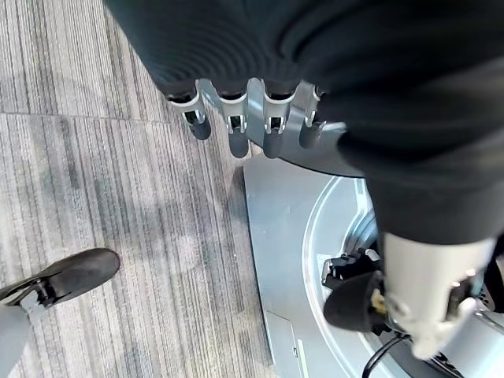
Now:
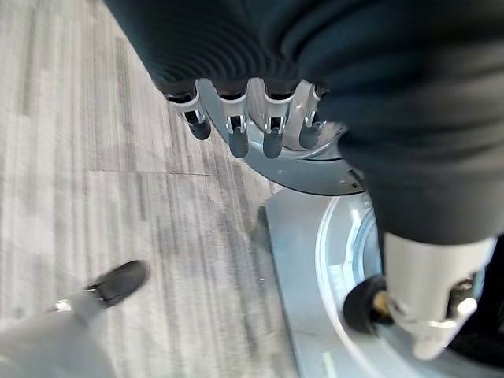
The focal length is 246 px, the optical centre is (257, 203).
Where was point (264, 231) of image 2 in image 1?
[241, 197]
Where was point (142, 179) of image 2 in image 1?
[70, 127]
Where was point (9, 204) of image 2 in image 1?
out of view
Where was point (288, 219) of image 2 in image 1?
[271, 192]
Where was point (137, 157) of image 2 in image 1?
[58, 92]
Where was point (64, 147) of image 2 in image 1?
out of view
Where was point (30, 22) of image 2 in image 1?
out of view
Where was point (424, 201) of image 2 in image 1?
on the gripper
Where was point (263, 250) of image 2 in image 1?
[238, 221]
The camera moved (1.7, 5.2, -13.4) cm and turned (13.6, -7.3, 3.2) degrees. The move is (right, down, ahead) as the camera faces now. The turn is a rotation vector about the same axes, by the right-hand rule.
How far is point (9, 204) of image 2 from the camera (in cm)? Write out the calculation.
In image 1: out of view, so can't triangulate
Depth ≈ 47.2 cm
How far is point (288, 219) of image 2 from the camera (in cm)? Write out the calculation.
In image 1: (271, 192)
Lens distortion: small
Without the rotation = (271, 192) rotated by (-13.6, 7.3, -3.2) degrees = (305, 250)
Parallax in y = 250 - 219 = 31 px
Pixels from centre = 250 - 203 = 47 px
Depth = (focal length × move down - pixels from centre × move ahead) / parallax = (246 × 5.2 - 47 × (-13.4)) / 31 = (1279.2 - (-629.8)) / 31 = 1909 / 31 = 61.6 cm
